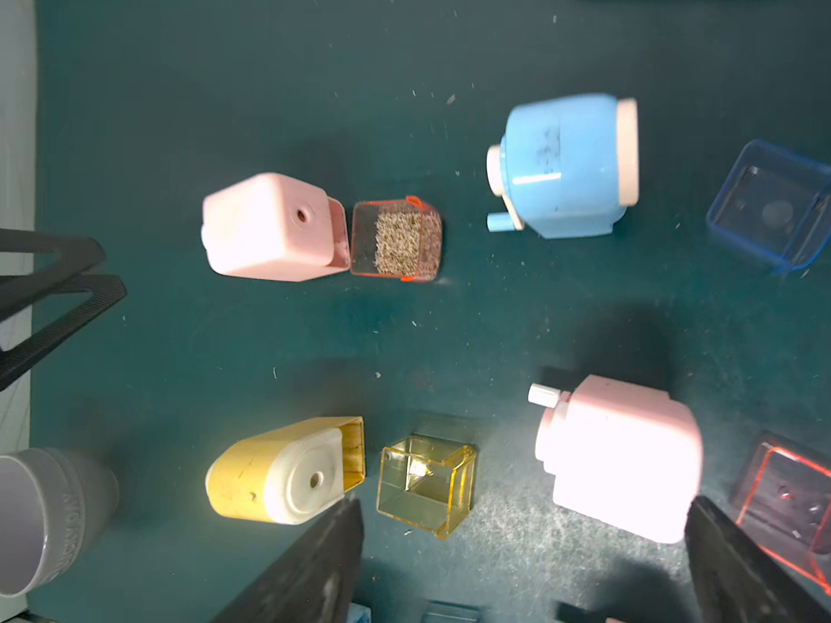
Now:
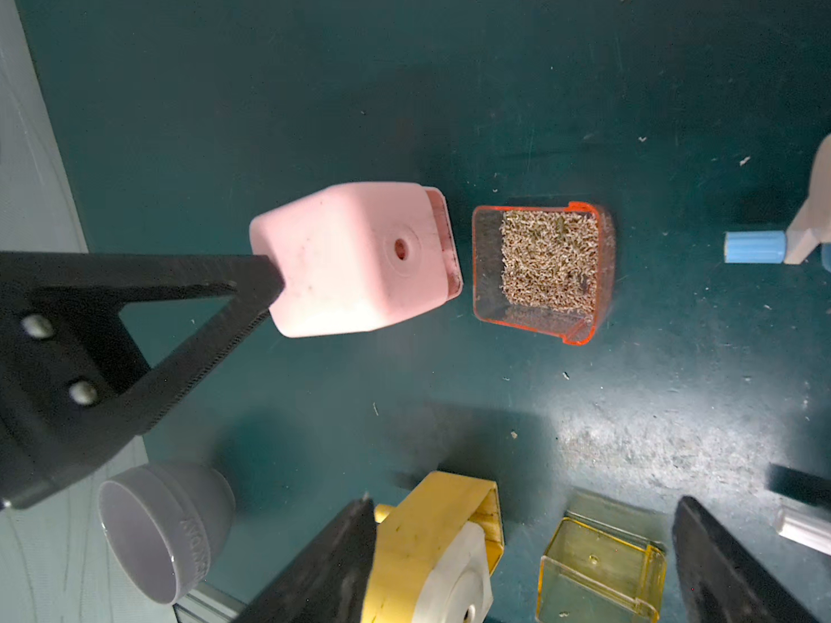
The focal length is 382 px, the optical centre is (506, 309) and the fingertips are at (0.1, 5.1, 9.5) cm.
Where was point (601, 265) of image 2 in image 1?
[433, 242]
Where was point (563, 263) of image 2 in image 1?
[411, 242]
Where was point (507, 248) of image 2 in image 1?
[379, 236]
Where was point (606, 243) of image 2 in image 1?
[436, 229]
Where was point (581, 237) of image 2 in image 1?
[423, 226]
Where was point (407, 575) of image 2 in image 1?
[269, 444]
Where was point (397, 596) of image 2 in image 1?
[260, 458]
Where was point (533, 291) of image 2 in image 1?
[393, 263]
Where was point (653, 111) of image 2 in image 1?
[463, 158]
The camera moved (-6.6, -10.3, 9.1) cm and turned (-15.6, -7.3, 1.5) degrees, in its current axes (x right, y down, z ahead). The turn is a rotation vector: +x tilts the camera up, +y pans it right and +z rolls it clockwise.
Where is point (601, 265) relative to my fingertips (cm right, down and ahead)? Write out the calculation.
Same point in image 1: (433, 242)
Lens distortion: small
Without the rotation = (433, 242) rotated by (15.6, 7.3, -1.5) degrees = (475, 130)
Parallax in y = 130 - 265 = -135 px
Pixels from centre = 130 - 309 = -179 px
Depth = (focal length * move down - pixels from centre * move ahead) / parallax = (382 * (-10.3) - (-179) * 9.1) / (-135) = (-3934.6 - (-1628.9)) / (-135) = -2305.7 / (-135) = 17.1 cm
Right of the camera ≈ 4.2 cm
Down from the camera ≈ -1.8 cm
Offset = (right, down, depth) - fingertips = (4.2, -1.8, 17.1) - (0.1, 5.1, 9.5) = (4.1, -6.9, 7.6) cm
Between the fingers? no
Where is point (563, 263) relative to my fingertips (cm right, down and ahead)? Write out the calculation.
Same point in image 1: (411, 242)
Lens distortion: small
Without the rotation = (411, 242) rotated by (15.6, 7.3, -1.5) degrees = (452, 132)
Parallax in y = 132 - 263 = -131 px
Pixels from centre = 132 - 309 = -177 px
Depth = (focal length * move down - pixels from centre * move ahead) / parallax = (382 * (-10.3) - (-177) * 9.1) / (-131) = (-3934.6 - (-1610.7)) / (-131) = -2323.9 / (-131) = 17.7 cm
Right of the camera = (x - centre x) * depth / focal length = (563 - 506) * 17.7 / 382 = 2.6 cm
Down from the camera = (y - centre y) * depth / focal length = (263 - 309) * 17.7 / 382 = -2.1 cm
Offset = (right, down, depth) - fingertips = (2.6, -2.1, 17.7) - (0.1, 5.1, 9.5) = (2.5, -7.2, 8.2) cm
Between the fingers? no
